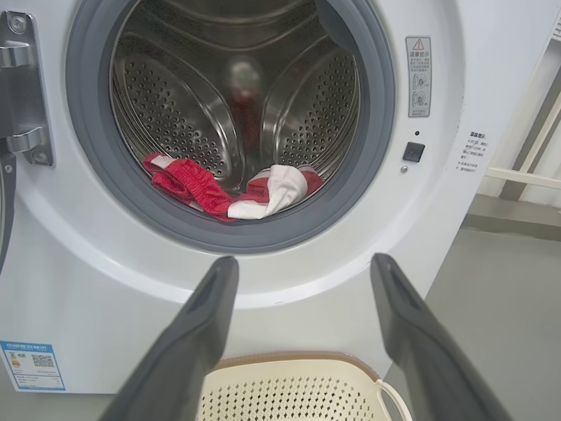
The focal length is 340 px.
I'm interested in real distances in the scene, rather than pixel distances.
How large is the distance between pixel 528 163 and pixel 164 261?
5.036 feet

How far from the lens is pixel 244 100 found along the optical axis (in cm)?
68.7

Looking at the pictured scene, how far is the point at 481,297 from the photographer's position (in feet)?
3.28

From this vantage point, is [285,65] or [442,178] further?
[285,65]

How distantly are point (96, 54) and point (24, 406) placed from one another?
0.50 metres

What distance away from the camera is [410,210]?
0.43 m

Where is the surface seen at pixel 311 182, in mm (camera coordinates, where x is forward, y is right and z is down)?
(488, 45, -40)

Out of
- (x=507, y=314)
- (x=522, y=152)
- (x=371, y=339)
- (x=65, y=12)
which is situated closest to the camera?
(x=65, y=12)

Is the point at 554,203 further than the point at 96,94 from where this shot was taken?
Yes

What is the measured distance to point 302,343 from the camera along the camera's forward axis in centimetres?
54.0

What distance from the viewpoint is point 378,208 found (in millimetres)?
439

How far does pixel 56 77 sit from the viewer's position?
326 mm

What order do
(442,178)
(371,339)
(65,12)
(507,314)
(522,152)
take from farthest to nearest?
(522,152), (507,314), (371,339), (442,178), (65,12)

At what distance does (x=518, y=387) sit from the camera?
717 millimetres

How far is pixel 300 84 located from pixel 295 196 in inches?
11.93

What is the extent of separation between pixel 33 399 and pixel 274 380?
36.2 cm

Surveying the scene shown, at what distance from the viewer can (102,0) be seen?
30.5cm

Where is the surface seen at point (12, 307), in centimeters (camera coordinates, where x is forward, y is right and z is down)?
(41.8, -32.4, 11.8)

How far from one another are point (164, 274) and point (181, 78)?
15.69 inches

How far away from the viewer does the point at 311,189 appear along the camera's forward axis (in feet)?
1.59

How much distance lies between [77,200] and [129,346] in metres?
0.21

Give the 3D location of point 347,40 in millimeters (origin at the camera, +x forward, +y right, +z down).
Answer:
(358, 69, -176)

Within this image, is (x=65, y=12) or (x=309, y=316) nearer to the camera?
(x=65, y=12)
